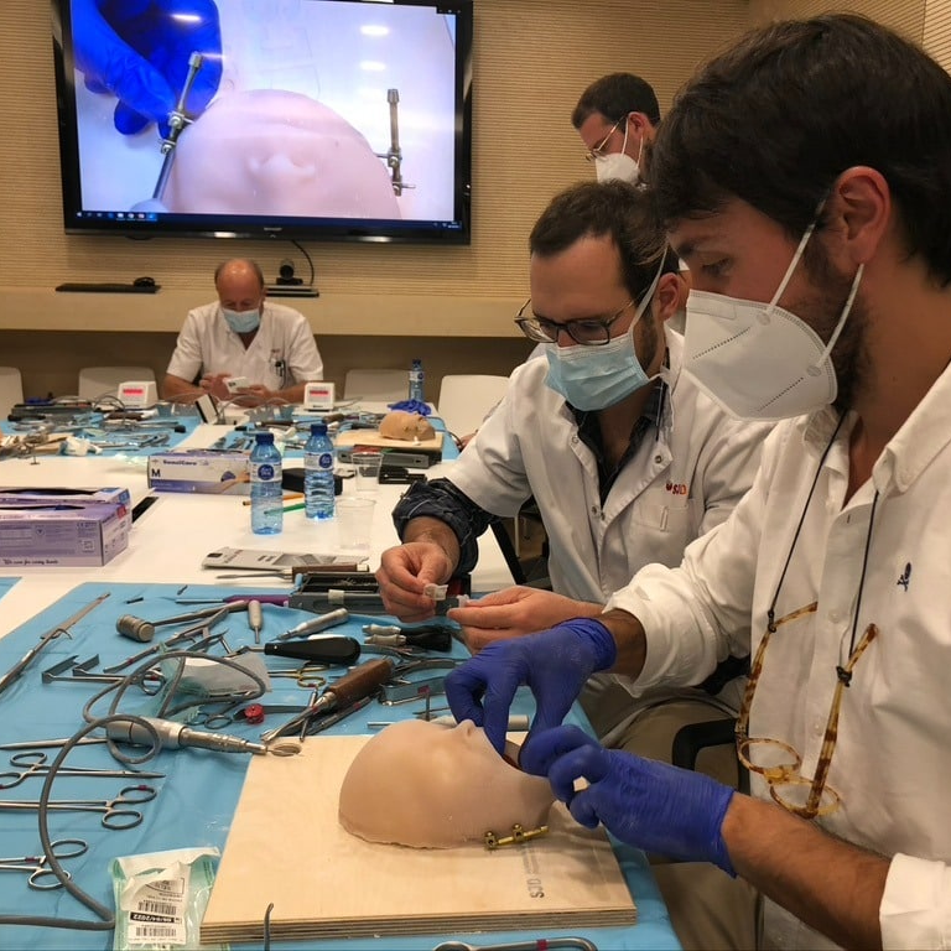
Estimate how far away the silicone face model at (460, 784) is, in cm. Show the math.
Edge pixels: (338, 797), (554, 797)
Physical size ≈ 22.4 cm
Size in pixels = 554 − 338 = 216 px
Focal length ≈ 880 px
Distance = focal length × physical size ÷ size in pixels = 880 × 22.4 ÷ 216 = 91.3 cm
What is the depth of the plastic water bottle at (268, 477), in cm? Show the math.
Edge pixels: (265, 430), (267, 536)
Physical size ≈ 24.3 cm
Size in pixels = √((267 − 265)² + (536 − 430)²) = 106 px
Distance = focal length × physical size ÷ size in pixels = 880 × 24.3 ÷ 106 = 201.7 cm
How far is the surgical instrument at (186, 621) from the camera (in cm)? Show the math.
Edge pixels: (114, 666), (222, 619)
Physical size ≈ 19.0 cm
Size in pixels = √((222 − 114)² + (666 − 619)²) = 118 px
Distance = focal length × physical size ÷ size in pixels = 880 × 19.0 ÷ 118 = 141.7 cm
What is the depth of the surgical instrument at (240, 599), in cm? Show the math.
Edge pixels: (176, 598), (289, 600)
Physical size ≈ 20.1 cm
Size in pixels = √((289 − 176)² + (600 − 598)²) = 113 px
Distance = focal length × physical size ÷ size in pixels = 880 × 20.1 ÷ 113 = 156.5 cm
